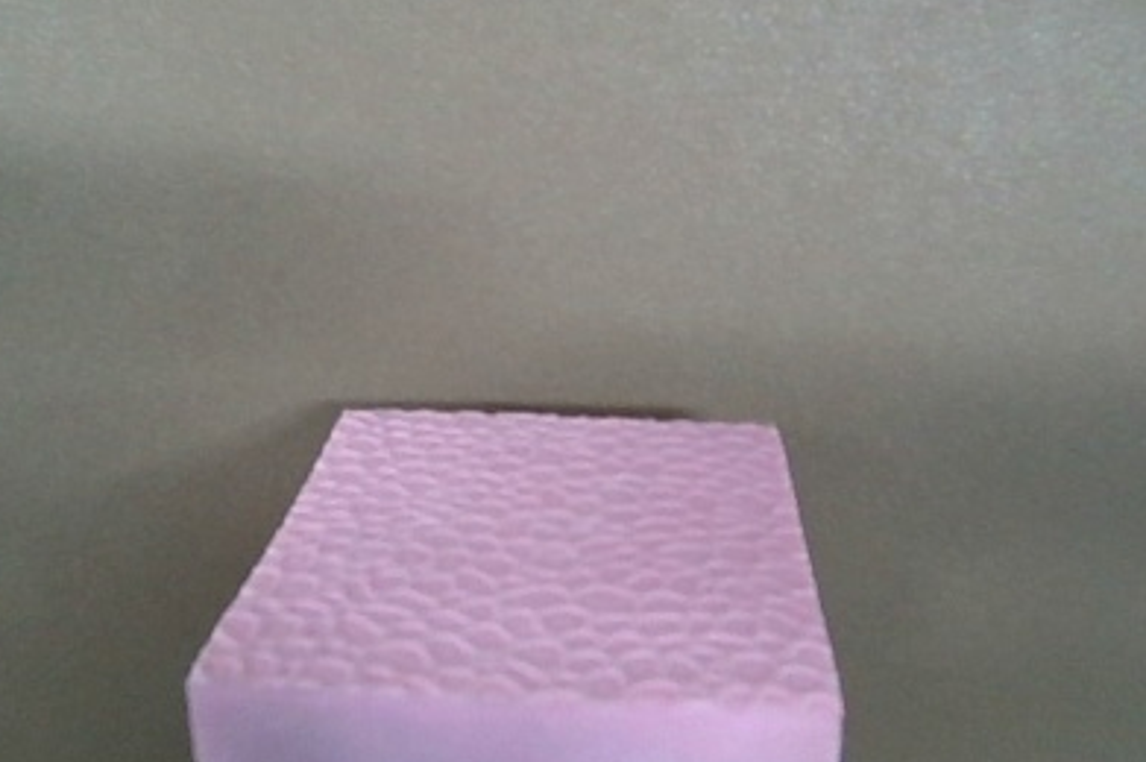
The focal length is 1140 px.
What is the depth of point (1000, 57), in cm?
17.0
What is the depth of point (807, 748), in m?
0.10
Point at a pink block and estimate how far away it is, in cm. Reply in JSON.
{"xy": [511, 622], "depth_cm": 11.4}
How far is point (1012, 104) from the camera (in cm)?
17.1
